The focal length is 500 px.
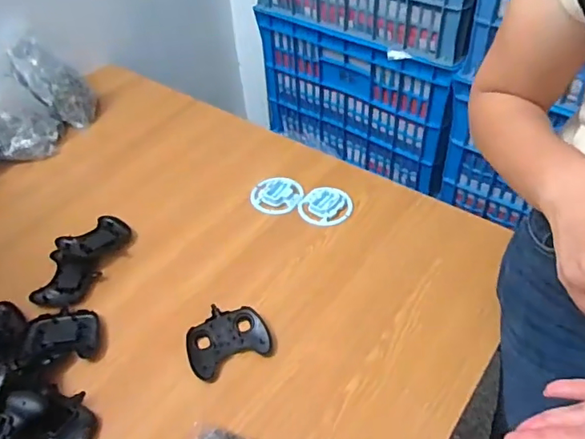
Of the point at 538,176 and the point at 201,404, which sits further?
the point at 201,404

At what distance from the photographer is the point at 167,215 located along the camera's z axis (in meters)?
1.071

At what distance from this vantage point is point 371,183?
3.447ft

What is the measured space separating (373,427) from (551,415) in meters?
0.390

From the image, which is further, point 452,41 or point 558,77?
point 452,41

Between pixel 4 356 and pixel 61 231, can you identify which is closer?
pixel 4 356

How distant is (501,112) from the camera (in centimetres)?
55.5

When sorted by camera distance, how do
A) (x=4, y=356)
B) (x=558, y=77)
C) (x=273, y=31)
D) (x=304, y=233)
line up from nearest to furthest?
(x=558, y=77) < (x=4, y=356) < (x=304, y=233) < (x=273, y=31)

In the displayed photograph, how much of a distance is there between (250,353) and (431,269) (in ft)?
1.119

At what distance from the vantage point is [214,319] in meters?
0.838

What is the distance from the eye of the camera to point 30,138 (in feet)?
4.272

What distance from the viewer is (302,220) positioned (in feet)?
3.313

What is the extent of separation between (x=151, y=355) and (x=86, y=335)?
13.0cm

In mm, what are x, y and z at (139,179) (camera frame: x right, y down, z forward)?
(-353, -91, 1160)

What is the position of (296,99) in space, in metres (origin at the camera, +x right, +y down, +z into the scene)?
(0.012, -0.398, 1.673)

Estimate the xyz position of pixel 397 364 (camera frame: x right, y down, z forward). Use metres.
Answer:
(0.159, 0.218, 0.760)

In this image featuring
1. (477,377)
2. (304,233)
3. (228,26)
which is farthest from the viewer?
(228,26)

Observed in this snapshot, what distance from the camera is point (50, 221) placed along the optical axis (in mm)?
1077

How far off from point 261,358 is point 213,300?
154 millimetres

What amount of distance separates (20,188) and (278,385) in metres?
0.823

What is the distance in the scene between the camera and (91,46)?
5.989 feet

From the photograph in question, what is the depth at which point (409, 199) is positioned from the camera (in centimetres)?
100.2

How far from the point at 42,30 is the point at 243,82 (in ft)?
2.719
